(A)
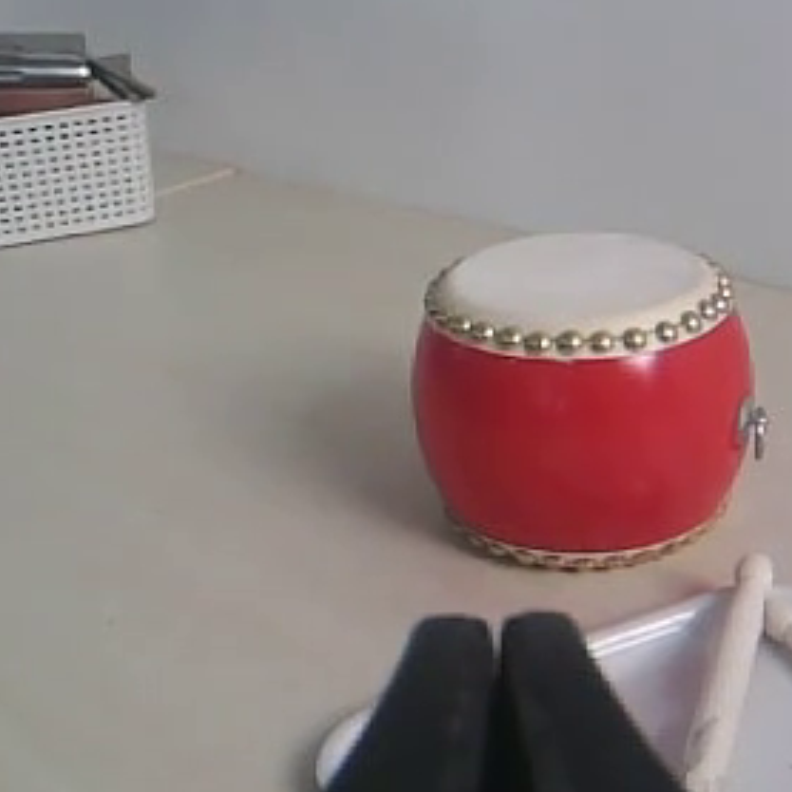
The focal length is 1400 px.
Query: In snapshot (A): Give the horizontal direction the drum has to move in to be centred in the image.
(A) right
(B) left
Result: B
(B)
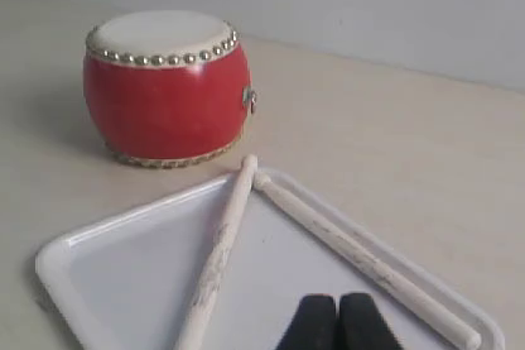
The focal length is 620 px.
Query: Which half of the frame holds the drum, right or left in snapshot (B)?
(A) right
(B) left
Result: B
